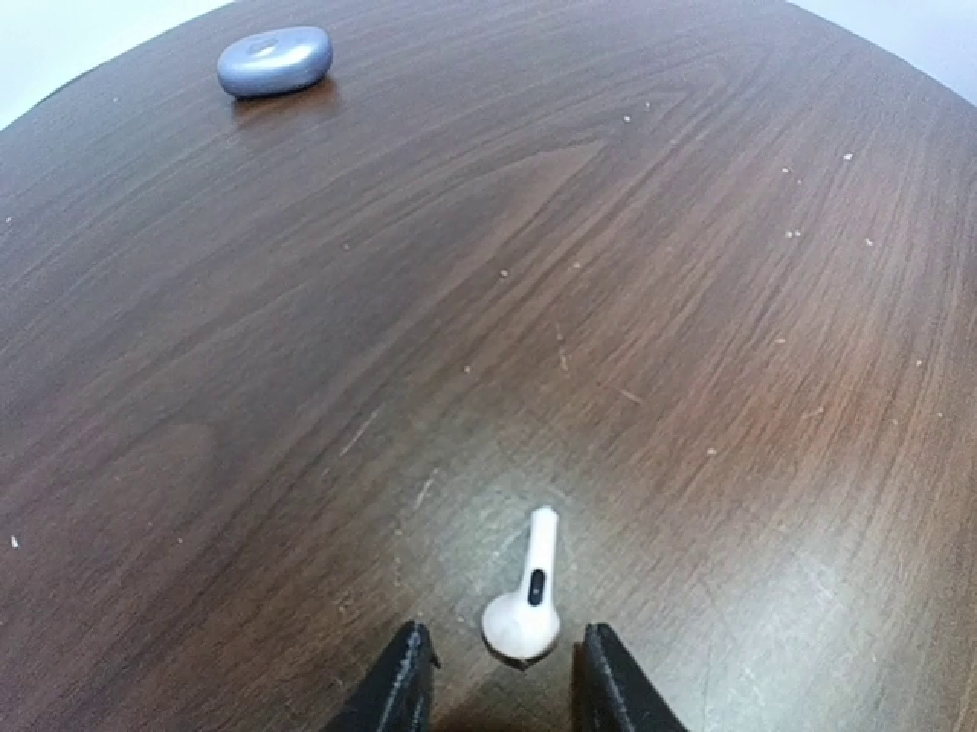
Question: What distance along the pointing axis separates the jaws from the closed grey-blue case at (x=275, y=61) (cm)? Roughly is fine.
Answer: Roughly 19cm.

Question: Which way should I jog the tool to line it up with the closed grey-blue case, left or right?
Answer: That's left.

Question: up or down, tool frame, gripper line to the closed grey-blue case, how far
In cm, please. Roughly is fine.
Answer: 15cm up relative to the gripper axis.

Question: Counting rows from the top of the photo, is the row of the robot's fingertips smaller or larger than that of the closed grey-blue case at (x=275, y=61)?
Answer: The row number is larger for the robot's fingertips.

